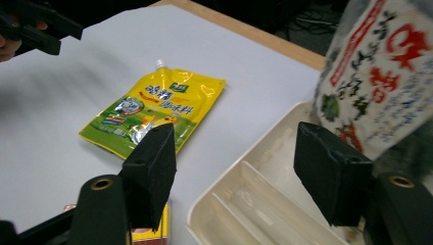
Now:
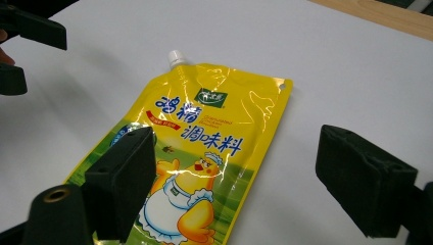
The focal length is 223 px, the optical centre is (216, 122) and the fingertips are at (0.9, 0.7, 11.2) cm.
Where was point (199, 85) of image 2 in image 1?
[173, 80]
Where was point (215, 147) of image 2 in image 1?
[177, 111]
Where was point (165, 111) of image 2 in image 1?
[151, 93]
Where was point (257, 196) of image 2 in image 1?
[197, 136]
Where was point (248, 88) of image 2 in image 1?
[201, 83]
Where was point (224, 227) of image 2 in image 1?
[176, 146]
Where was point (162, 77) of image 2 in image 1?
[151, 74]
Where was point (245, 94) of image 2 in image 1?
[199, 86]
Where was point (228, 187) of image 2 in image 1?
[182, 129]
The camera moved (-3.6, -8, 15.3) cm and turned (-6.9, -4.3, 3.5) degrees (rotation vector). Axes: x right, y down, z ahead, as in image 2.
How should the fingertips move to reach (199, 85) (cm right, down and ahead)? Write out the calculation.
Match in image 1: (173, 80)
Lens distortion: small
Without the rotation = (173, 80) rotated by (6.9, 4.3, -3.5) degrees = (186, 54)
Parallax in y = 54 - 85 = -31 px
Pixels from centre = 54 - 122 = -68 px
Depth = (focal length × move down - pixels from centre × move ahead) / parallax = (223 × (-8) - (-68) × 15.3) / (-31) = (-1784 - (-1040.4)) / (-31) = -743.6 / (-31) = 24.0 cm
Right of the camera = (x - centre x) × depth / focal length = (199 - 216) × 24.0 / 223 = -1.8 cm
Down from the camera = (y - centre y) × depth / focal length = (85 - 122) × 24.0 / 223 = -4.0 cm
Offset = (right, down, depth) - fingertips = (-1.8, -4.0, 24.0) - (0.9, 0.7, 11.2) = (-2.7, -4.7, 12.8) cm
Is that point where the fingertips would close? no
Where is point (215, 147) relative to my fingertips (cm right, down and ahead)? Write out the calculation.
Match in image 1: (177, 111)
Lens distortion: small
Without the rotation = (177, 111) rotated by (6.9, 4.3, -3.5) degrees = (192, 86)
Parallax in y = 86 - 147 = -61 px
Pixels from centre = 86 - 122 = -36 px
Depth = (focal length × move down - pixels from centre × move ahead) / parallax = (223 × (-8) - (-36) × 15.3) / (-61) = (-1784 - (-550.8)) / (-61) = -1233.2 / (-61) = 20.2 cm
Right of the camera = (x - centre x) × depth / focal length = (215 - 216) × 20.2 / 223 = -0.1 cm
Down from the camera = (y - centre y) × depth / focal length = (147 - 122) × 20.2 / 223 = 2.3 cm
Offset = (right, down, depth) - fingertips = (-0.1, 2.3, 20.2) - (0.9, 0.7, 11.2) = (-1.0, 1.6, 9.0) cm
Is that point where the fingertips would close? no
